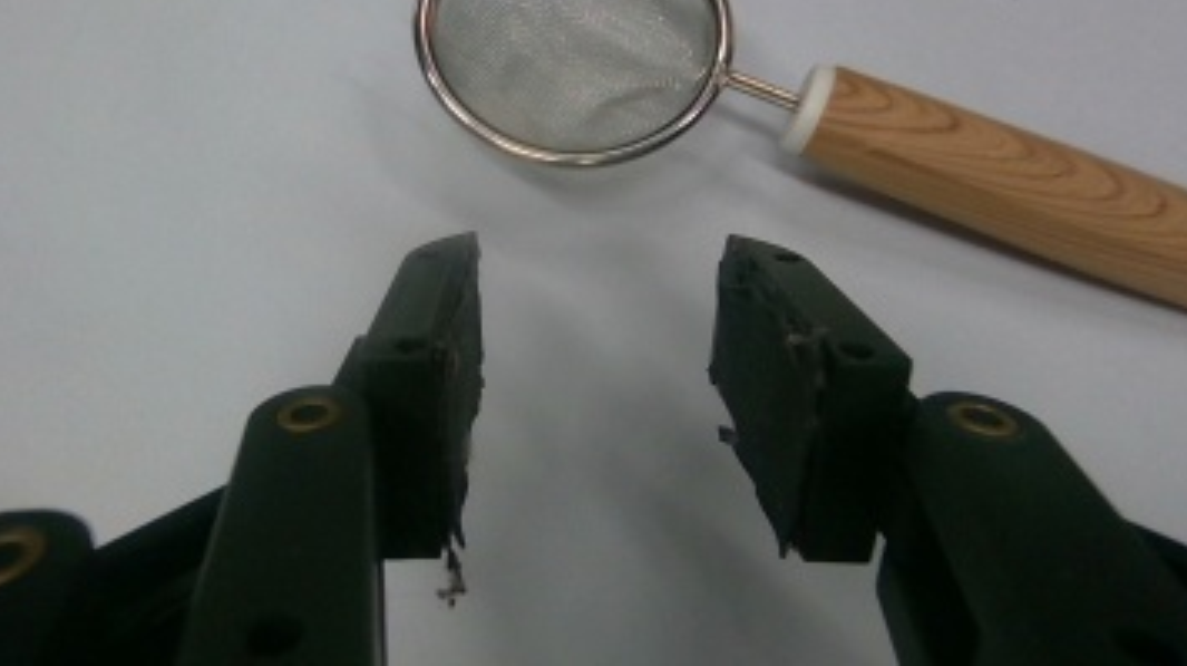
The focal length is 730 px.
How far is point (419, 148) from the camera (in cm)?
18.0
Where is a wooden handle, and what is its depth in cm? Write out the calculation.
Position in the image: (1115, 222)
Edges: (1007, 241), (1044, 137)
Span in pixels = sqrt((1044 - 1007)**2 + (241 - 137)**2) = 110 px
True span ~ 2.1 cm
Distance from the camera = focal length * true span / span in pixels = 730 * 2.1 / 110 = 13.9 cm
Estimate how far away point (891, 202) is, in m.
0.17
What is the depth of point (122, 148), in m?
0.18
